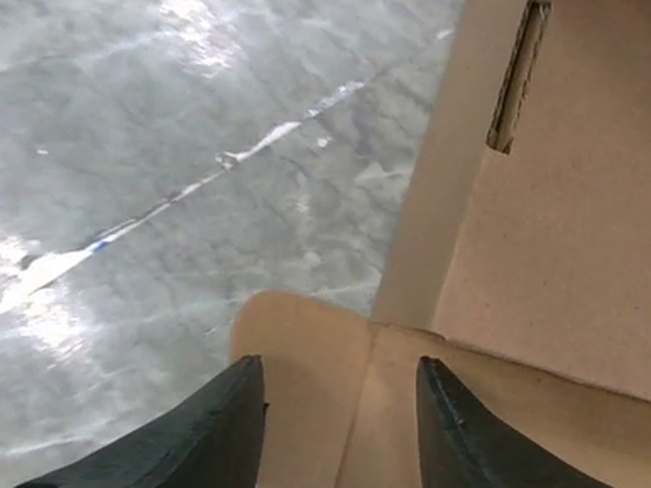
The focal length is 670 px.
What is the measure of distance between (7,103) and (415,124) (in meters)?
0.106

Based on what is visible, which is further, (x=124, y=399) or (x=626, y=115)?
(x=124, y=399)

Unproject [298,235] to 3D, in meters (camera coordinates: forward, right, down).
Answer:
(0.179, -0.007, -0.002)

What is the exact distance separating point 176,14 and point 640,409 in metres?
0.158

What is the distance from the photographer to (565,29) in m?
0.122

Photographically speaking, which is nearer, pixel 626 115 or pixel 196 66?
pixel 626 115

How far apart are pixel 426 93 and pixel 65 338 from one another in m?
0.116

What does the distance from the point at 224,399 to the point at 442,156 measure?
75 mm

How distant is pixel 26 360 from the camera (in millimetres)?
170

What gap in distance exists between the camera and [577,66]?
0.122 m

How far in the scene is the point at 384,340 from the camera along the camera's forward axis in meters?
0.164

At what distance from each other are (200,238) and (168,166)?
0.068 ft

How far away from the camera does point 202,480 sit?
0.093 meters

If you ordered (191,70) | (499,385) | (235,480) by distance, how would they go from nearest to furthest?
(235,480) → (499,385) → (191,70)

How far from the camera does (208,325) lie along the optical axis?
6.87 inches

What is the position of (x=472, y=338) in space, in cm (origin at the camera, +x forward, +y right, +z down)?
(11.6, 2.6, 1.7)

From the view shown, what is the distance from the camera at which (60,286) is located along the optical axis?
0.566 ft

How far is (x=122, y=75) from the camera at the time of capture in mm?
179

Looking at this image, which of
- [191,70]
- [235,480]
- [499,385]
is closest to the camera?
[235,480]

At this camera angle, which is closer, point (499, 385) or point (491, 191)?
point (491, 191)

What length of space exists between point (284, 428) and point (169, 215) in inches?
2.46

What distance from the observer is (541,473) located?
0.264 feet

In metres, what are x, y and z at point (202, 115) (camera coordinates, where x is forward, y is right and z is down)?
(0.180, -0.032, -0.034)
